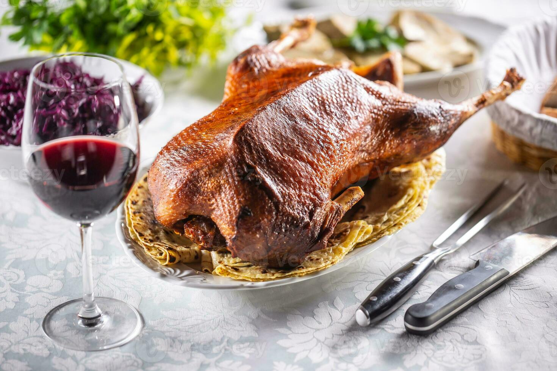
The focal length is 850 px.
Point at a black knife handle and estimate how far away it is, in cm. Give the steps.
Position in the image: (453, 297)
Edge pixels: (406, 329), (503, 268)
Span in pixels = √((503 − 406)² + (329 − 268)²) = 115 px
Physical span ≈ 8.9 cm
Depth = focal length × physical span / span in pixels = 850 × 8.9 / 115 = 65.8 cm
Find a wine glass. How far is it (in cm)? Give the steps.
Position in the image: (82, 177)
Edge pixels: (75, 53), (93, 348)
Span in pixels = √((93 − 75)² + (348 − 53)²) = 296 px
Physical span ≈ 21.3 cm
Depth = focal length × physical span / span in pixels = 850 × 21.3 / 296 = 61.2 cm
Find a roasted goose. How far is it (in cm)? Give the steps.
Position in the image: (293, 149)
Edge pixels: (157, 211), (513, 72)
Span in pixels = √((513 − 157)² + (211 − 72)²) = 382 px
Physical span ≈ 31.6 cm
Depth = focal length × physical span / span in pixels = 850 × 31.6 / 382 = 70.3 cm
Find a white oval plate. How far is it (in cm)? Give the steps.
Position in the image: (212, 280)
Edge pixels: (125, 251), (387, 240)
Span in pixels = √((387 − 125)² + (251 − 240)²) = 262 px
Physical span ≈ 21.1 cm
Depth = focal length × physical span / span in pixels = 850 × 21.1 / 262 = 68.5 cm
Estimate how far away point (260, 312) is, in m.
0.693
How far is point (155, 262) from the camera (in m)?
0.690
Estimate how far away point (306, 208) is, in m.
0.673
